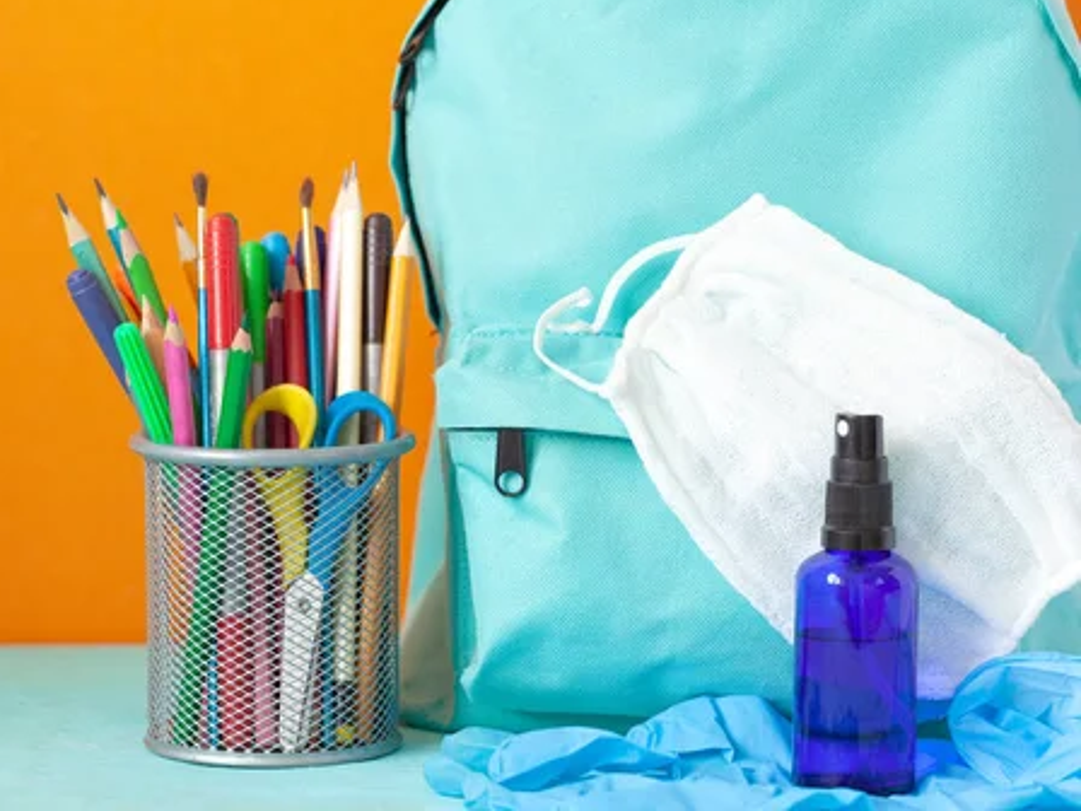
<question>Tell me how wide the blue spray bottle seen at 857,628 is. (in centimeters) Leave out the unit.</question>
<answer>3.6</answer>
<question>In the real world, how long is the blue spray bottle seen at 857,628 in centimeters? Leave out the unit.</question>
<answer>11.0</answer>
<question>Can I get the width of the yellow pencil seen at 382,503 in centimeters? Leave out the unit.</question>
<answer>0.8</answer>
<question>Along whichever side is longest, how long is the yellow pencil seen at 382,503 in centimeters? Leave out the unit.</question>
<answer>16.8</answer>
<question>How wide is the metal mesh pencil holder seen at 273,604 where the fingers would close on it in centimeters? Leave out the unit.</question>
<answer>7.9</answer>
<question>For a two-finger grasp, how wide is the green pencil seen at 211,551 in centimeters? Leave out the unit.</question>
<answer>0.8</answer>
